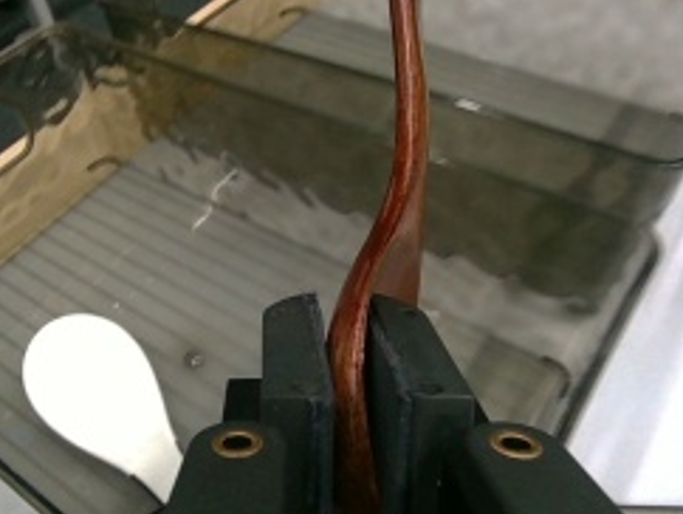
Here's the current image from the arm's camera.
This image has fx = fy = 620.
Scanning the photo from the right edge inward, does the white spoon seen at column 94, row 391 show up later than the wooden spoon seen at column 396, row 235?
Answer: yes
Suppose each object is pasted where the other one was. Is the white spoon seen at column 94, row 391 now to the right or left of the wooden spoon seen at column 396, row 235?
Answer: right
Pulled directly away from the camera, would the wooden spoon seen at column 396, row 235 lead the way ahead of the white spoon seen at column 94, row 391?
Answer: no
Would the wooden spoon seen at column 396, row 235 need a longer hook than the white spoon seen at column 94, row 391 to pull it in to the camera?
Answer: no
